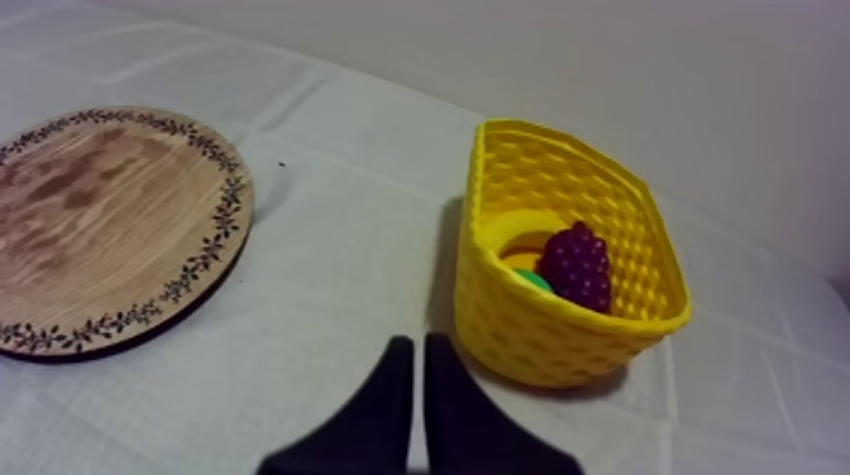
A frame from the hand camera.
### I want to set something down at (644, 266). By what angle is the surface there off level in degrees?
about 74 deg

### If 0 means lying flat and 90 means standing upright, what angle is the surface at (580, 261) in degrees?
about 18 deg

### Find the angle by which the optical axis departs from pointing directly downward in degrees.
about 49 deg

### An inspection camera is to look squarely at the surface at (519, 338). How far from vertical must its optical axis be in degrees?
about 83 deg

